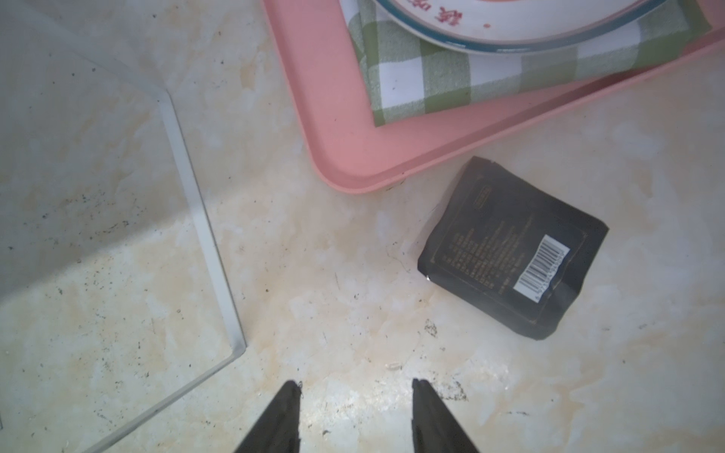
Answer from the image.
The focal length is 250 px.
Measured left/right from the fingertips, the black barcode tea bag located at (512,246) sits 91 mm right.
Measured left/right from the fingertips, the pink tray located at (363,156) sits 3 mm right.
The approach depth from the fingertips to the pink tray is about 112 mm.
